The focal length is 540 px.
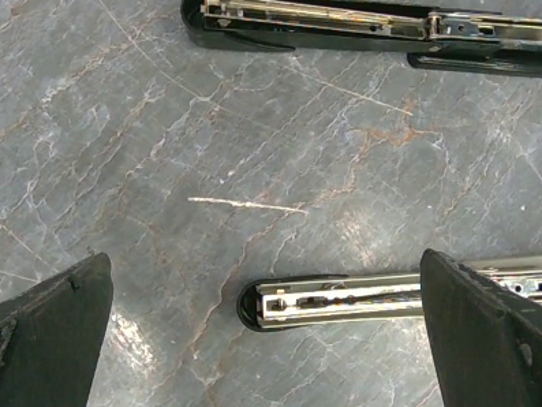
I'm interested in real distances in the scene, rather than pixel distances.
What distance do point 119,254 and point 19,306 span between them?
19.2 cm

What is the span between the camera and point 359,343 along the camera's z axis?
0.312 m

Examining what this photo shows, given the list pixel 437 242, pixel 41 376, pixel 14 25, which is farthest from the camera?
pixel 437 242

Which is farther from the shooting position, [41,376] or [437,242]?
[437,242]

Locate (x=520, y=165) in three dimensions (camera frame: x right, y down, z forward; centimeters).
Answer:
(15.8, -2.4, 33.7)

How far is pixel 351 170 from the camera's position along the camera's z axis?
1.044 feet

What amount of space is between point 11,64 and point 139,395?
7.60 inches

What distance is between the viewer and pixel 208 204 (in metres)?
0.303

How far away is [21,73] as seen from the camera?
29.1 cm

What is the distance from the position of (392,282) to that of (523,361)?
0.684ft

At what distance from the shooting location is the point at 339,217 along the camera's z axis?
31.5cm

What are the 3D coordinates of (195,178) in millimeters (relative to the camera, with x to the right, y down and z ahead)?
(-42, -14, 303)

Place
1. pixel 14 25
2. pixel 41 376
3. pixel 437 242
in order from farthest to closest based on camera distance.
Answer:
pixel 437 242
pixel 14 25
pixel 41 376

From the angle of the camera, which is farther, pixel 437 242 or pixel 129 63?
pixel 437 242

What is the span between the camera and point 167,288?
0.972ft

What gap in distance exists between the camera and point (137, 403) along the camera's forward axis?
0.950 feet

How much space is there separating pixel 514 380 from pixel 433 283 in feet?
0.152

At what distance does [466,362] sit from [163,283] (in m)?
0.208

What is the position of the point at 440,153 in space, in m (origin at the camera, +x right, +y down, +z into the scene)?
(0.104, -0.031, 0.328)

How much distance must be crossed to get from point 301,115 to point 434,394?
0.601ft

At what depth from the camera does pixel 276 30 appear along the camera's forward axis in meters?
0.293

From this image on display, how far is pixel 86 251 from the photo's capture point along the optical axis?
11.44 inches

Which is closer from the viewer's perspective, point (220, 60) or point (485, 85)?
point (220, 60)
